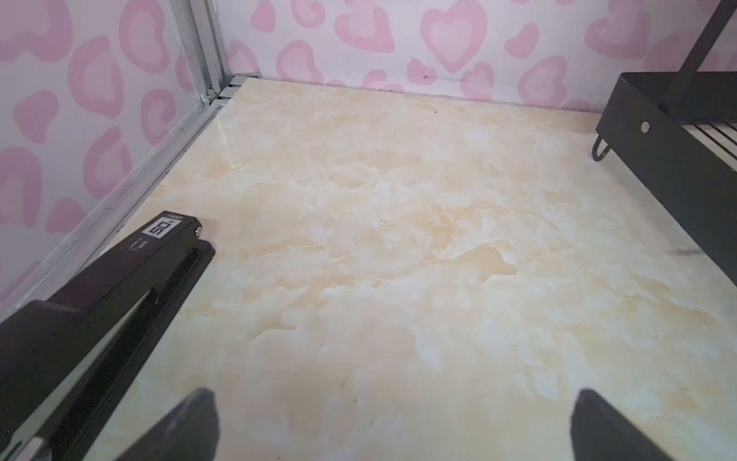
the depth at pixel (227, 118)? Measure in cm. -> 37.8 cm
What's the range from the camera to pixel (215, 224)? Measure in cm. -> 28.2 cm
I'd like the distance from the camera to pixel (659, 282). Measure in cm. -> 24.6 cm
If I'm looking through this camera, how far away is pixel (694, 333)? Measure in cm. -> 22.2 cm
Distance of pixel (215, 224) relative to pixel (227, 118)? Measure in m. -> 0.143 m
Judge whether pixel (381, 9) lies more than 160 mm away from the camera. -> yep
